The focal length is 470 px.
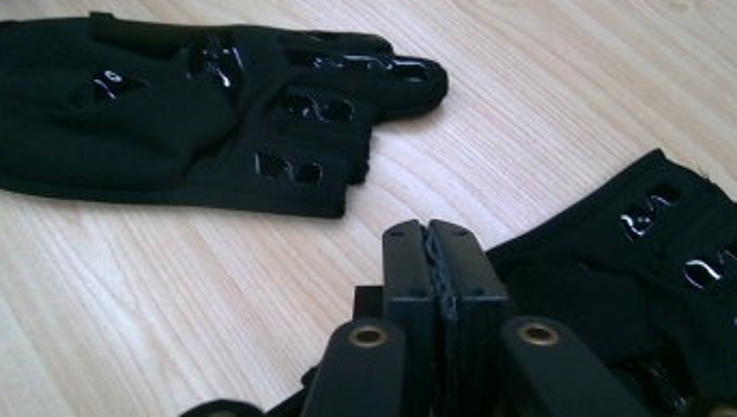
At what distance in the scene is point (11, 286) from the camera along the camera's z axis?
0.196 meters

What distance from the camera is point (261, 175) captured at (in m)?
0.201

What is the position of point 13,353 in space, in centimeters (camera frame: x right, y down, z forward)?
(-14.0, 5.7, 18.6)

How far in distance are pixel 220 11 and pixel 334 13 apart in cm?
6.0

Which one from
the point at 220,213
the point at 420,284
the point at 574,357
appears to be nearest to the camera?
the point at 574,357

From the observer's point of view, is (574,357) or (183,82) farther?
(183,82)

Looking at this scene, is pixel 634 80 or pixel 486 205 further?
pixel 634 80

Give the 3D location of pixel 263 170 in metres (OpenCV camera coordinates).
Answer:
(-0.045, -0.016, 0.201)

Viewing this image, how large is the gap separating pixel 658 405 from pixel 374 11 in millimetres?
218

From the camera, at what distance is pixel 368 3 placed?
0.820 ft

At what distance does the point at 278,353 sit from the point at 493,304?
127 mm

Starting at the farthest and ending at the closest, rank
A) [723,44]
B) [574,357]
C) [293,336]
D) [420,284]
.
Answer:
1. [723,44]
2. [293,336]
3. [420,284]
4. [574,357]

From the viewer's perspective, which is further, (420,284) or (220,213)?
(220,213)

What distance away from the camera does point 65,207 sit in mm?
210

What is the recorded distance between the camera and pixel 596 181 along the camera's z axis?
20.6cm

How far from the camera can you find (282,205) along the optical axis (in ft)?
0.652

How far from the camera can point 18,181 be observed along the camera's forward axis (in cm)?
20.1

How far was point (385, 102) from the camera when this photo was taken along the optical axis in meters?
0.214

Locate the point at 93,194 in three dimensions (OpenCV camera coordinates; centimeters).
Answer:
(-11.6, -0.6, 20.1)

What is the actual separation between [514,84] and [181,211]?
166 mm

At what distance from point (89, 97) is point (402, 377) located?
214 mm

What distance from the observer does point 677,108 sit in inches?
8.62

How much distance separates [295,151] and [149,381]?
0.355 ft
